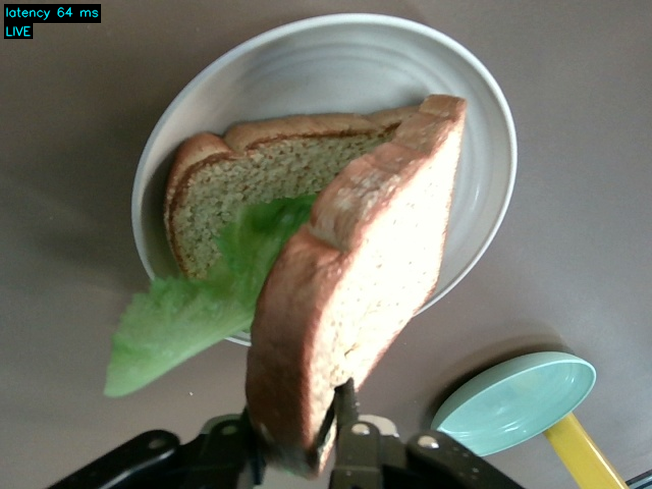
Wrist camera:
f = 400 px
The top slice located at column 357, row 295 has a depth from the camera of 4.2 in.
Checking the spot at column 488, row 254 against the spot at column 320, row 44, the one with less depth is the spot at column 320, row 44.
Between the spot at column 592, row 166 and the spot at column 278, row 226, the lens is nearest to the spot at column 278, row 226.
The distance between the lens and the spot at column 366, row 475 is 3.5 in.
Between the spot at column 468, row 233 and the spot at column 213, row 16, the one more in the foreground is the spot at column 213, row 16.
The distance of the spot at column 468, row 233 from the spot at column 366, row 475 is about 7.4 in.
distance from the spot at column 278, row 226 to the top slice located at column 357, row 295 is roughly 3.4 in
